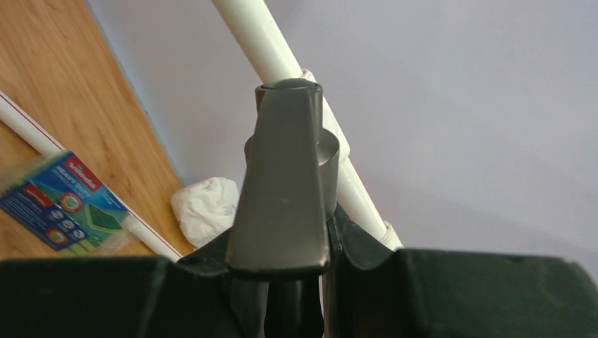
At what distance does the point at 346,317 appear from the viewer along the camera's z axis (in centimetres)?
6.5

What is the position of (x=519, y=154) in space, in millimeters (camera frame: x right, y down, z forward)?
(410, -23, 549)

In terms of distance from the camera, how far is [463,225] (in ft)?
1.949

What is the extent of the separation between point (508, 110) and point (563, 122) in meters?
0.093

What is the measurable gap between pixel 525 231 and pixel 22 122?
2.738 ft

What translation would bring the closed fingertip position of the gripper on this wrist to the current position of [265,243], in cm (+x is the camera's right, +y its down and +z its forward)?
(-0.1, -0.2, -8.5)

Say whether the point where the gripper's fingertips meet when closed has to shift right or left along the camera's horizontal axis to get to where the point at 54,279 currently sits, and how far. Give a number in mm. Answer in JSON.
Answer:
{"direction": "left", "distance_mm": 21}

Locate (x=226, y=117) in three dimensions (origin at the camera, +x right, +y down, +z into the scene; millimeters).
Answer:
(-148, -105, 642)

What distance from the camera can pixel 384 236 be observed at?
24.6cm

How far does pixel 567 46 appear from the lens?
50.3cm

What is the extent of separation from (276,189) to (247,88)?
0.577m

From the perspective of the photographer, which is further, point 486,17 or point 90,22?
point 90,22

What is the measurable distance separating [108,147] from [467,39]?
2.157ft

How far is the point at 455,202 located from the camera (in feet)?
1.930

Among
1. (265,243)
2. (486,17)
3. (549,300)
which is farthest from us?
(486,17)

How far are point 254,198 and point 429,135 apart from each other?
569 millimetres

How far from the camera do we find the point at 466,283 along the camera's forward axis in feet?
0.106

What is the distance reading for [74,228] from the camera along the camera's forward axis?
0.357 m

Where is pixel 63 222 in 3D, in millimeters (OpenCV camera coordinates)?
(-274, 65, 354)

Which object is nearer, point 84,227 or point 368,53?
point 84,227

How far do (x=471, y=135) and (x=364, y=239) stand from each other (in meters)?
0.564

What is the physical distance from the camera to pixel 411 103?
568 mm

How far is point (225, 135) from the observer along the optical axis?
650mm

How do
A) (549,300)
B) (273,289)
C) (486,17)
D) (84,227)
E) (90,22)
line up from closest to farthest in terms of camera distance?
(549,300), (273,289), (84,227), (486,17), (90,22)

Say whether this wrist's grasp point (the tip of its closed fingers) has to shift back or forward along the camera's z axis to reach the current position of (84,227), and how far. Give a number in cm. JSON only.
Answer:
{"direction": "forward", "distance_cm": 21.2}

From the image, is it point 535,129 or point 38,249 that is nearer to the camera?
point 38,249

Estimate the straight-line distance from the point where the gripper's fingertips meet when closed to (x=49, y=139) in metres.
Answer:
0.419
